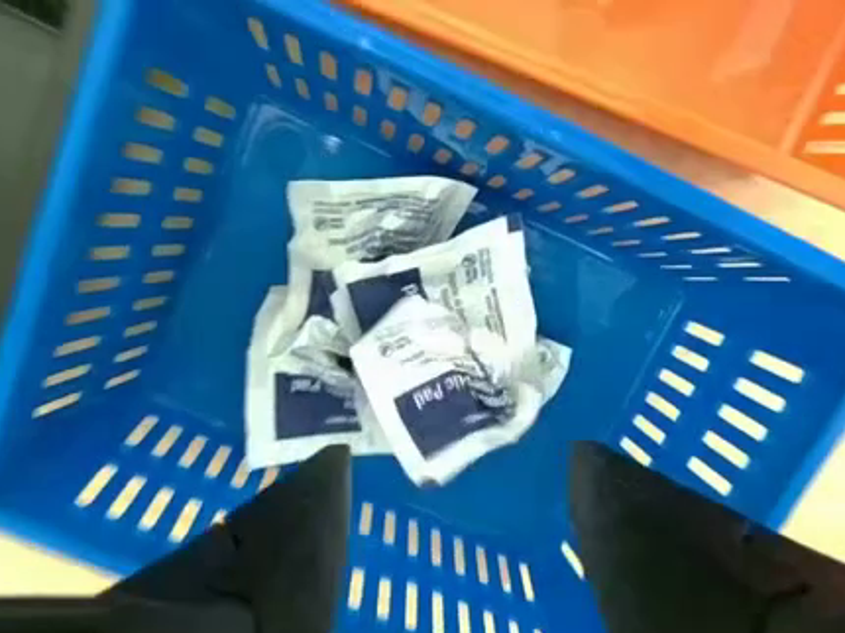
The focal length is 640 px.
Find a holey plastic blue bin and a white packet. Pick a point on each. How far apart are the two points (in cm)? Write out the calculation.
Holey plastic blue bin: pixel (732, 333), depth ≈ 15.1 cm
White packet: pixel (456, 403), depth ≈ 14.5 cm
Gap in the image plane ≈ 6.8 cm
Depth gap = 15.1 - 14.5 = 0.6 cm
Straight-line distance = sqrt(gap in the image plane^2 + depth gap^2) = sqrt(6.8^2 + 0.6^2) = 6.8 cm
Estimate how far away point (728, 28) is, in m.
0.15
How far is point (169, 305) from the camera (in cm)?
16.2
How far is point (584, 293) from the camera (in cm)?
16.9
